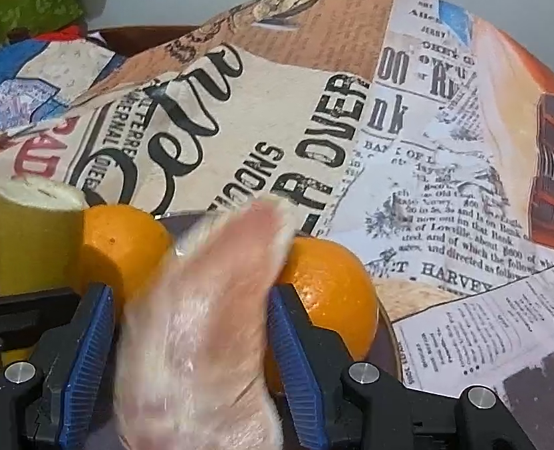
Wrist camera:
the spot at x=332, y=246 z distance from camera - 166 millimeters
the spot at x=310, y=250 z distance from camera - 160 millimeters
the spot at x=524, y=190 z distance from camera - 288 millimeters
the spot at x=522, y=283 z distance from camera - 223 millimeters
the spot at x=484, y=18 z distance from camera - 1106 millimeters
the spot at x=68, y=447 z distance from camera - 61 millimeters
